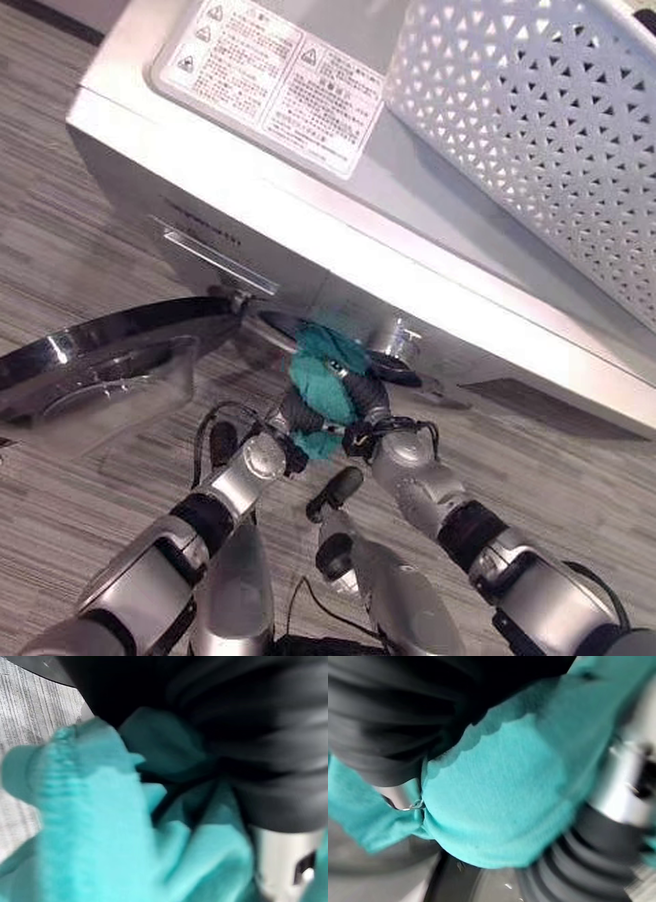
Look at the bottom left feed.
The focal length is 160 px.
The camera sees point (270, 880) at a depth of 7.7 centimetres.
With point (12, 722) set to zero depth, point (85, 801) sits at -30.8 centimetres.
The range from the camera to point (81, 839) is 6.5 centimetres.
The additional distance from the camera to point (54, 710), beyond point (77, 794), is 36.4 centimetres.
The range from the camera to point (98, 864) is 6.4 centimetres.
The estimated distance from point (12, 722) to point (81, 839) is 50.6 centimetres.
